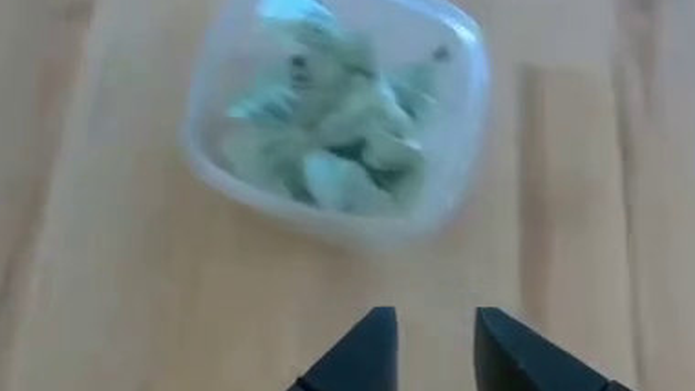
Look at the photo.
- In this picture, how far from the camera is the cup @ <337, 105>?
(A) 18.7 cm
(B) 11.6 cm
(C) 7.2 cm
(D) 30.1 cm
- (A)
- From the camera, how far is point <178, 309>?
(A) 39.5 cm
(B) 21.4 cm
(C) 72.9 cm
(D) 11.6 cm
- (B)
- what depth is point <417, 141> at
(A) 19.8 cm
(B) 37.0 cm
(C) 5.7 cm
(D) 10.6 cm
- (A)
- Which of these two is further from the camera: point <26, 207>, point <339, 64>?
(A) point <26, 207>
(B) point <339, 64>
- (A)
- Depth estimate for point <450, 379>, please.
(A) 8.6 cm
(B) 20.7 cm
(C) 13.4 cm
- (B)
